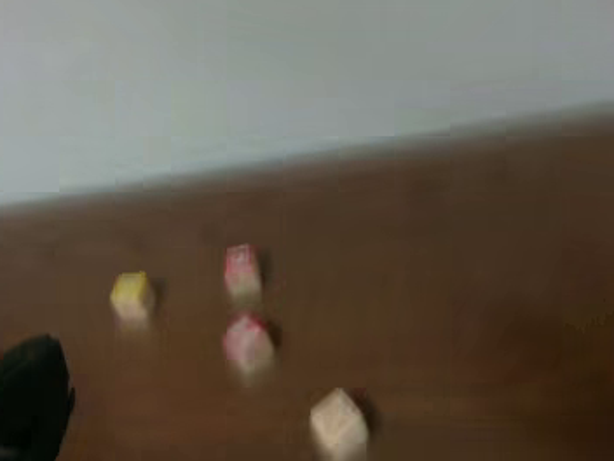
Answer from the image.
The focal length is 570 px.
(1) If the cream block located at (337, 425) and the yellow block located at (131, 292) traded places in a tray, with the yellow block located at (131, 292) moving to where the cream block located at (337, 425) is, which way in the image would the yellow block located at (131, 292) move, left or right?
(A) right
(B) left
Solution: (A)
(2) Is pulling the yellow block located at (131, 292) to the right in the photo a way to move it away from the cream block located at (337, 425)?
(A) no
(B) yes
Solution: (A)
